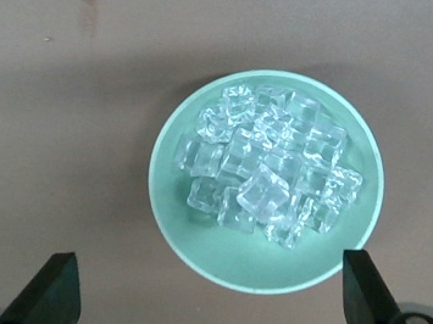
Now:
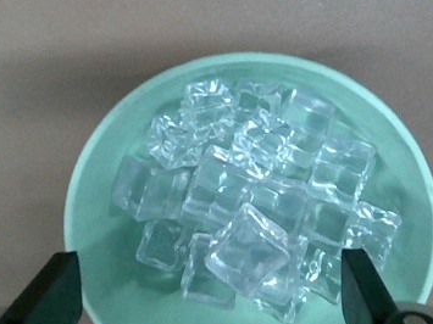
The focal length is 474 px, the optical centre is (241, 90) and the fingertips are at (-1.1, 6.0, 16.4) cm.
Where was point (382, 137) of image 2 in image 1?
[351, 125]
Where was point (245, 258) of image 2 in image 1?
[261, 199]
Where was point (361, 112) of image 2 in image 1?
[338, 108]
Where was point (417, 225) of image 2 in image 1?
[371, 182]
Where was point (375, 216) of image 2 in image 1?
[345, 175]
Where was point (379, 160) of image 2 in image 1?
[349, 139]
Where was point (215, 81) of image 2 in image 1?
[242, 86]
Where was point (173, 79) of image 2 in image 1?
[215, 87]
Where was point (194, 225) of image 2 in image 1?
[226, 182]
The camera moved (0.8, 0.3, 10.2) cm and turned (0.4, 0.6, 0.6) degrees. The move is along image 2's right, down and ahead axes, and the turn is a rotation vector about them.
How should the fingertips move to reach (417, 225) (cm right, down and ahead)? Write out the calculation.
Same point in image 1: (371, 182)
Lens distortion: small
With the camera's turn undone = (371, 182) rotated by (-0.4, -0.6, -0.6) degrees = (367, 184)
Parallax in x = 367 - 417 = -50 px
Pixels from centre = 367 - 241 = 126 px
Depth = (focal length * move right - pixels from centre * move ahead) / parallax = (474 * 0.8 - 126 * 10.2) / (-50) = (379.2 - 1285.2) / (-50) = -906 / (-50) = 18.1 cm
Right of the camera = (x - centre x) * depth / focal length = (417 - 241) * 18.1 / 474 = 6.7 cm
Down from the camera = (y - centre y) * depth / focal length = (225 - 90) * 18.1 / 474 = 5.2 cm
Offset = (right, down, depth) - fingertips = (6.7, 5.2, 18.1) - (-1.1, 6.0, 16.4) = (7.8, -0.8, 1.7) cm
Between the fingers? no
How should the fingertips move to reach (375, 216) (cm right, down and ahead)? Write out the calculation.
Same point in image 1: (345, 175)
Lens distortion: small
With the camera's turn undone = (345, 175) rotated by (-0.4, -0.6, -0.6) degrees = (341, 177)
Parallax in y = 177 - 216 = -39 px
Pixels from centre = 177 - 90 = 87 px
Depth = (focal length * move down - pixels from centre * move ahead) / parallax = (474 * 0.3 - 87 * 10.2) / (-39) = (142.2 - 887.4) / (-39) = -745.2 / (-39) = 19.1 cm
Right of the camera = (x - centre x) * depth / focal length = (375 - 241) * 19.1 / 474 = 5.4 cm
Down from the camera = (y - centre y) * depth / focal length = (216 - 90) * 19.1 / 474 = 5.1 cm
Offset = (right, down, depth) - fingertips = (5.4, 5.1, 19.1) - (-1.1, 6.0, 16.4) = (6.5, -0.9, 2.7) cm
Between the fingers? no
